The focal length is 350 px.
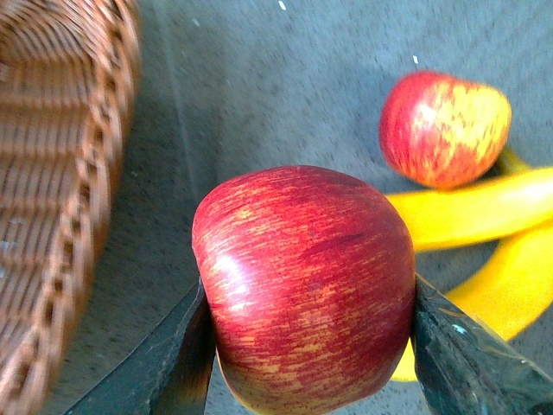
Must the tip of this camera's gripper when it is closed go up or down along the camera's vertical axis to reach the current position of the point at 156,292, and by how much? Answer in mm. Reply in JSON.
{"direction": "down", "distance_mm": 28}

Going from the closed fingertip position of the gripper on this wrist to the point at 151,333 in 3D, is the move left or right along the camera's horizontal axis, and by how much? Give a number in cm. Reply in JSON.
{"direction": "left", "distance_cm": 3.5}

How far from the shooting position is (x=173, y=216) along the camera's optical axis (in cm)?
22.1

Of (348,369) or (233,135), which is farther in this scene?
(233,135)

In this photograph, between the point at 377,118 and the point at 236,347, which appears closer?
the point at 236,347

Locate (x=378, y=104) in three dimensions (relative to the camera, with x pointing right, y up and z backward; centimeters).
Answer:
(7.8, 8.3, -26.3)

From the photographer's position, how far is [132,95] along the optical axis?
0.160 meters

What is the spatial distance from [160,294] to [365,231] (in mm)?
164

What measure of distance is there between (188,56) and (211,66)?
0.017 meters

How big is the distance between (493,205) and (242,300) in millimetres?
194

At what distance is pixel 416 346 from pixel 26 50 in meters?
0.269

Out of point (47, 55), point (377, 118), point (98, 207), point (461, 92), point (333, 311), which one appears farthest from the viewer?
point (377, 118)

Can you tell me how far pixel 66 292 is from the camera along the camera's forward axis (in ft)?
0.441

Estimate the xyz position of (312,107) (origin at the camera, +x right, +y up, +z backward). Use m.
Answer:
(0.027, 0.077, -0.254)

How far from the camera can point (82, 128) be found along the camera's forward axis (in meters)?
0.207

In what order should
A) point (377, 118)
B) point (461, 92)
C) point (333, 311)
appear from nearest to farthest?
point (333, 311), point (461, 92), point (377, 118)

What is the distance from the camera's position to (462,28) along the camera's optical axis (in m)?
0.293

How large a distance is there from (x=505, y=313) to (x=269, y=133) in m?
0.186

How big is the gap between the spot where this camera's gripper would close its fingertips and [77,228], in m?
0.099

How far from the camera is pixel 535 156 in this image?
0.898 ft

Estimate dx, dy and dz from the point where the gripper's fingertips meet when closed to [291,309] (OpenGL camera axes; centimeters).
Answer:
(-0.6, 0.0, 2.7)

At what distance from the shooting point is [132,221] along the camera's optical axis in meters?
0.217

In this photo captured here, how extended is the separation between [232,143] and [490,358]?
202 mm

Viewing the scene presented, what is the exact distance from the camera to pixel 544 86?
0.292 metres

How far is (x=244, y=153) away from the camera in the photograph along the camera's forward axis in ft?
0.781

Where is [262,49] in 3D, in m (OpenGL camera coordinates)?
(-0.010, 0.122, -0.259)
